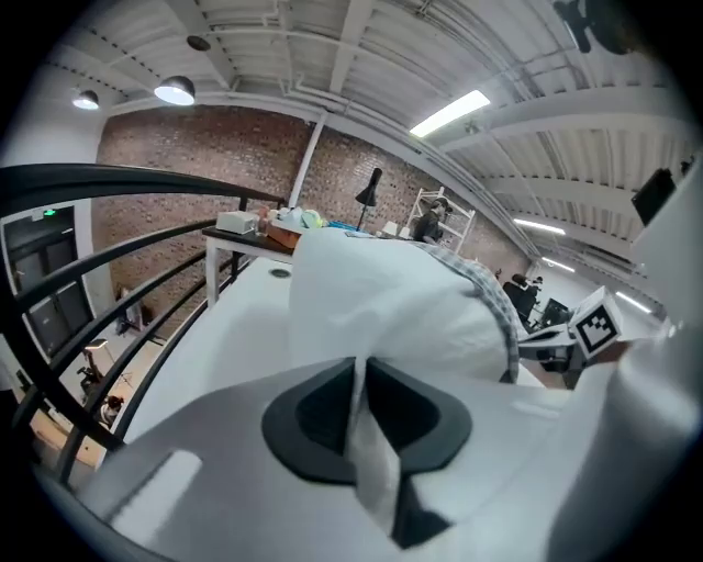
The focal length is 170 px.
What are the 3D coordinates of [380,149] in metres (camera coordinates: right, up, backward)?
(0.439, 2.268, -2.510)

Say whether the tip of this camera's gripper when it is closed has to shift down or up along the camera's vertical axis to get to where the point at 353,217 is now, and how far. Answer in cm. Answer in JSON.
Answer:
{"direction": "up", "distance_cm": 112.1}

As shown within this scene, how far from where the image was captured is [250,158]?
210.9 centimetres

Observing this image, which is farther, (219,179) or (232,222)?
(219,179)

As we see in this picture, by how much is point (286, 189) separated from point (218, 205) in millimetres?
1250

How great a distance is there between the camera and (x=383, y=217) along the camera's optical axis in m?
3.00

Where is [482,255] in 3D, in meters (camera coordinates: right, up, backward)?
(3.519, 0.615, -3.943)

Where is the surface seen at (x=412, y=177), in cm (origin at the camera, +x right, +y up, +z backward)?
(108.2, 191.9, -281.2)

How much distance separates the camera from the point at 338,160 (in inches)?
96.50

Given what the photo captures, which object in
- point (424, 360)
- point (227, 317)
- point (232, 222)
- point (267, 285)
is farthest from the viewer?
point (232, 222)

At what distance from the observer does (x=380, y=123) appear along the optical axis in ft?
6.55

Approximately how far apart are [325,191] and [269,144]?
4.111 feet

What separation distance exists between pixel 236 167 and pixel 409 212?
321.2 centimetres

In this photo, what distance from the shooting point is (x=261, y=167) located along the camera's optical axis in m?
2.21

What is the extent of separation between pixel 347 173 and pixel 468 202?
283.9cm

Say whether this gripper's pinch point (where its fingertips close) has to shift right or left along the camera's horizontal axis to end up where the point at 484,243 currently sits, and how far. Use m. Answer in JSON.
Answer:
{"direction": "right", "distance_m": 3.496}

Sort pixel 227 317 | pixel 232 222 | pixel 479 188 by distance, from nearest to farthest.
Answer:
1. pixel 227 317
2. pixel 232 222
3. pixel 479 188

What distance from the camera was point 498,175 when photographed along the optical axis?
242.7 centimetres

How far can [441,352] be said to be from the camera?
101 millimetres

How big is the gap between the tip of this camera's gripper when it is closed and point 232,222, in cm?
86.3

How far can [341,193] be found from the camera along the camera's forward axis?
267.3cm

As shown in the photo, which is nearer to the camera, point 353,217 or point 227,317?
point 227,317

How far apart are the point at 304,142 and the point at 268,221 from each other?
2403 millimetres

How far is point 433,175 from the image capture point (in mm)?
2833

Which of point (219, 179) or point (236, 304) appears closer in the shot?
point (236, 304)

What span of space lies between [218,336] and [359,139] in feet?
10.81

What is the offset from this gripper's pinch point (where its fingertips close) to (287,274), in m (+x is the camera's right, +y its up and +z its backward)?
(-0.205, 0.060, -0.346)
